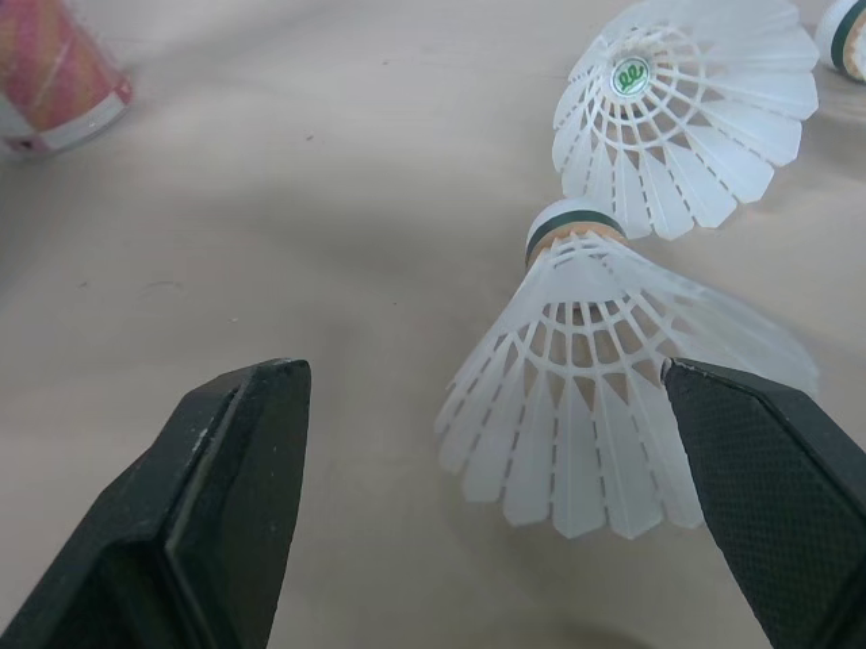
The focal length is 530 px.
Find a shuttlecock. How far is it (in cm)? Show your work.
Pixel: (675, 114)
Opposite edges: (554, 119), (805, 119)
Size in pixels = 805 - 554 = 251 px
True size: about 7.4 cm
Distance from the camera = focal length * true size / size in pixels = 530 * 7.4 / 251 = 15.6 cm
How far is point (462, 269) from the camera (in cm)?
15.7
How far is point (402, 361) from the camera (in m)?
0.138
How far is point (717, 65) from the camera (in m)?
0.158
